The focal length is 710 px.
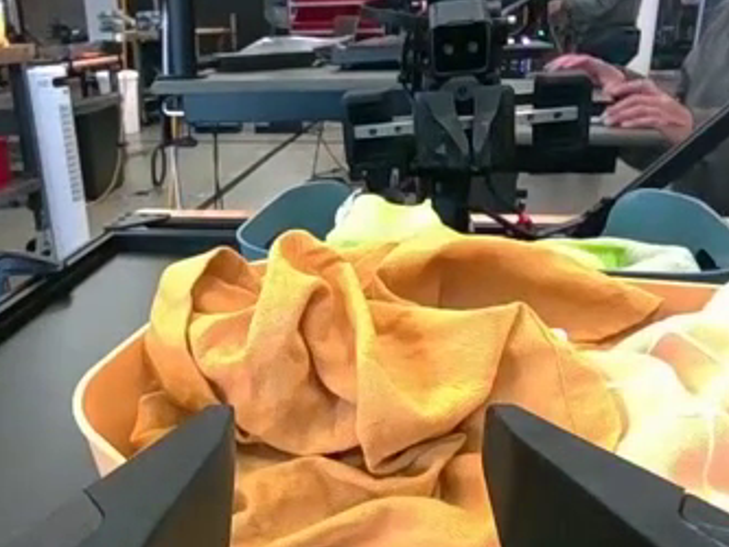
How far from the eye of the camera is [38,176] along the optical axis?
3.05m

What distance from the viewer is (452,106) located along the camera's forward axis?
54.2 centimetres

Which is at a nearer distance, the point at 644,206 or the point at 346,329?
the point at 346,329

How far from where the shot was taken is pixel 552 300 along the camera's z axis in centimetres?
30.4

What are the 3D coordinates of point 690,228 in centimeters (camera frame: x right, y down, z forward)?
(20.9, -2.8, 47.9)

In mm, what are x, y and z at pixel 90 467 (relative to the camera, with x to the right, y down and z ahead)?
(-159, 112, 391)

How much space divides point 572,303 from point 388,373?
0.11 metres

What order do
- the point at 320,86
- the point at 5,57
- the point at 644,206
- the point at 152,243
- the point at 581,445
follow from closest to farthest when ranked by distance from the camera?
the point at 581,445, the point at 644,206, the point at 152,243, the point at 320,86, the point at 5,57

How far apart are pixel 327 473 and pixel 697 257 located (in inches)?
12.05

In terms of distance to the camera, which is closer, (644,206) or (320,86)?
(644,206)

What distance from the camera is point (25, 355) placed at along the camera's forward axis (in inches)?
20.51

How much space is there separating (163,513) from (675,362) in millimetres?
232

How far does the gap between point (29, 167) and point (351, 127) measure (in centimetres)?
290.9

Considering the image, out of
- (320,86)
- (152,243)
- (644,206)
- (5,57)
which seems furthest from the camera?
(5,57)

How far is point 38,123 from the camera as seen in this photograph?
293.0 cm

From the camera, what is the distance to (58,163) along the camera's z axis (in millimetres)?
2974

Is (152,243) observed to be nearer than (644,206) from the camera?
No

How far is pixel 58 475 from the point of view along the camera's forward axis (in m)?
0.38

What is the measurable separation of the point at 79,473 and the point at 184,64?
0.93 meters

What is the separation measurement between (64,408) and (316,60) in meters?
1.04

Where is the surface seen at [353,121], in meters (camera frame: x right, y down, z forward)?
(-0.011, -0.121, 0.575)

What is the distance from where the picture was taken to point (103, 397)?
252 millimetres

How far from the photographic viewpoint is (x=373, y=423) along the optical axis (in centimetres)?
22.6
